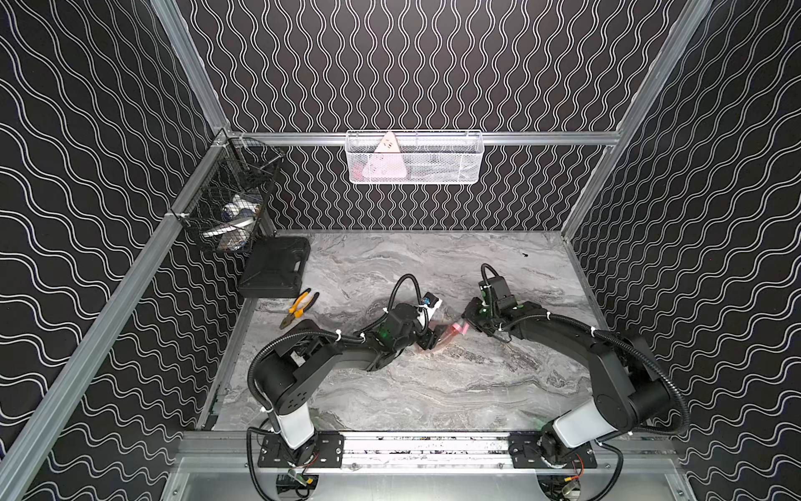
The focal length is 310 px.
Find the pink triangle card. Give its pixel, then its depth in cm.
(385, 160), 91.6 cm
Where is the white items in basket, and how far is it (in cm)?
(240, 213), 88.1 cm
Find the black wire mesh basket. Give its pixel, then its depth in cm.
(224, 213), 85.9 cm
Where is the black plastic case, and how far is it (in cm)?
(275, 266), 105.8 cm
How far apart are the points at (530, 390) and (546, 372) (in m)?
0.077
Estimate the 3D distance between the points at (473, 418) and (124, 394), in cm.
77.0
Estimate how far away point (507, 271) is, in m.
1.106
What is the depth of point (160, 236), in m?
0.673
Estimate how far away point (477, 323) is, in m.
0.835
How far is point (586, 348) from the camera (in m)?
0.499
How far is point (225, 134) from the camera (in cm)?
91.7
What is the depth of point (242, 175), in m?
0.955
